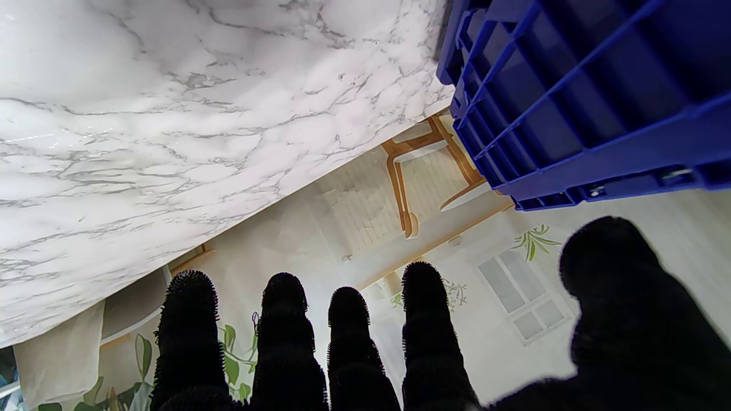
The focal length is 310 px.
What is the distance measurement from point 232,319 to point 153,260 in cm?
14.5

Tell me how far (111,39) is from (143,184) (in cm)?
13.7

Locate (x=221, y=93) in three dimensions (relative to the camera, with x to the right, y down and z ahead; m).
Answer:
(-0.078, -0.067, 0.179)

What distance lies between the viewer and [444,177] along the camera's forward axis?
24.30 inches

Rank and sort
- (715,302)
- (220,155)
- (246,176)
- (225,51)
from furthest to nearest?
(715,302) → (246,176) → (220,155) → (225,51)

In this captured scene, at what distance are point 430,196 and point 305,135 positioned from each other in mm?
369

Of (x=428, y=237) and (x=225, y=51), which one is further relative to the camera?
(x=428, y=237)

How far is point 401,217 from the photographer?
1.918 ft

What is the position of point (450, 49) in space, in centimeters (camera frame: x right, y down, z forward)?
(6.7, -11.4, 22.3)

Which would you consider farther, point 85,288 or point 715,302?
point 715,302

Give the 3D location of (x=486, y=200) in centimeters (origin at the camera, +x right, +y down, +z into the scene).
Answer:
(25.3, -1.7, 61.5)

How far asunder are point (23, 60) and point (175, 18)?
0.177 feet

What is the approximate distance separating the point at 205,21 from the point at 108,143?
93mm

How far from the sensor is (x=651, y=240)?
580 mm

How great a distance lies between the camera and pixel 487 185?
62.4 centimetres

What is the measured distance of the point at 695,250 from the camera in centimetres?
57.5

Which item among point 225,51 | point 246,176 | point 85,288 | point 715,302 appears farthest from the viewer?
point 715,302

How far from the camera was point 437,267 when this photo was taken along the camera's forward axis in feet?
1.914

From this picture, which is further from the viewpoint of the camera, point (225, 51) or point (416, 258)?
point (416, 258)

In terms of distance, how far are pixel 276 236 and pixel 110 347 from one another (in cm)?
35.0

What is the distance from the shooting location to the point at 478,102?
198 millimetres

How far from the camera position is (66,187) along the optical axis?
18.8 cm

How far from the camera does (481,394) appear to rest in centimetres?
52.0
